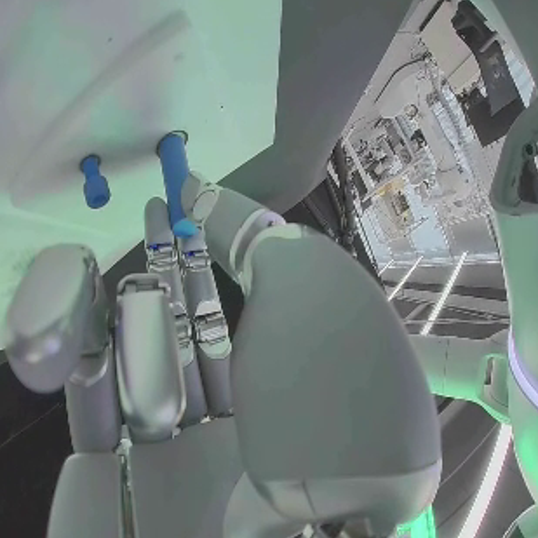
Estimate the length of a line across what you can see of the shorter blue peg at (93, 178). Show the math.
Physical size ≈ 2.3 cm
Edges: (89, 156), (99, 207)
Size in the image = √((99 − 89)² + (207 − 156)²) = 52 px
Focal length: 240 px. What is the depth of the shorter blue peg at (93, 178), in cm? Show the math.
Depth = focal length × physical size / size in the image = 240 × 2.3 / 52 = 10.6 cm
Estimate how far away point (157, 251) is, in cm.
12.1
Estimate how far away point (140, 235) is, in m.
0.231
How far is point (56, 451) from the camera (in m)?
0.558
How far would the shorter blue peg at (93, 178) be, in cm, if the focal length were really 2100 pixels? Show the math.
Depth = focal length × physical size / size in the image = 2100 × 2.3 / 52 = 92.9 cm
